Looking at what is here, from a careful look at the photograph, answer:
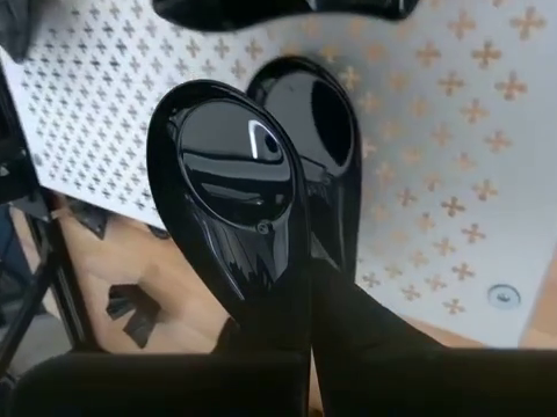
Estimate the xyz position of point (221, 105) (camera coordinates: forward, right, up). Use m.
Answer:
(0.125, -0.019, 0.034)

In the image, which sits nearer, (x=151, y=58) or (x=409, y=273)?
(x=409, y=273)

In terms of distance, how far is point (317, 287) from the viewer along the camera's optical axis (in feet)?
0.28

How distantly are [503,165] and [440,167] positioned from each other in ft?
0.06

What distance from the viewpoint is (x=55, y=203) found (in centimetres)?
58.5

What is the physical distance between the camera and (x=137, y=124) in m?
0.20

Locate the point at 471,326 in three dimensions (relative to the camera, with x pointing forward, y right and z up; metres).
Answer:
(0.140, 0.072, -0.044)

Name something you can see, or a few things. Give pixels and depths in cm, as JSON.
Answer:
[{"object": "glossy black teardrop plate", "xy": [243, 202], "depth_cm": 13.2}]

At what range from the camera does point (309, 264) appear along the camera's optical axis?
0.10m

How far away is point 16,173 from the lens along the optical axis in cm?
54.9

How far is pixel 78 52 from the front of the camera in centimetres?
20.1

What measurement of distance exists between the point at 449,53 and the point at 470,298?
0.09m

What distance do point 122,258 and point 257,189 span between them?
0.48 metres

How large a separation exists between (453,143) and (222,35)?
96mm

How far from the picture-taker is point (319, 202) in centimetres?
14.4

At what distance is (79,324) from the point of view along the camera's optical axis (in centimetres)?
70.3

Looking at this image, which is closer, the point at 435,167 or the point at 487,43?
the point at 487,43

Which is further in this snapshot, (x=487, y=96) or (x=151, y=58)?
(x=151, y=58)
